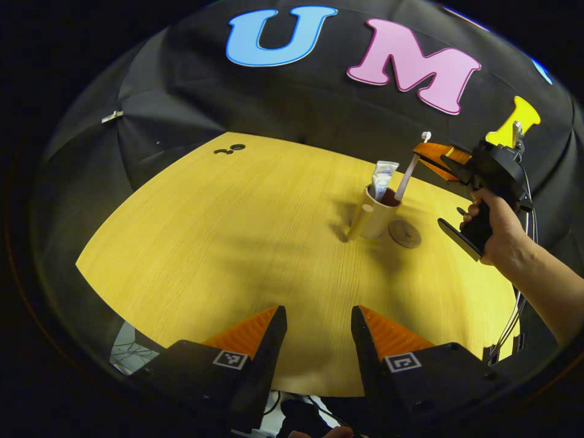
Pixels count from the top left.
The toothpaste at <383, 177> or the round coaster at <406, 234>: which one is nearer the camera? Answer: Looks like the toothpaste.
Point <406, 232> or point <485, 216>: which one is nearer the camera? Answer: Looks like point <485, 216>.
Point <205, 106> or point <252, 248>: which one is nearer the camera? Answer: Looks like point <252, 248>.
Point <264, 116> or point <228, 236>: which one is nearer the camera? Answer: Looks like point <228, 236>.
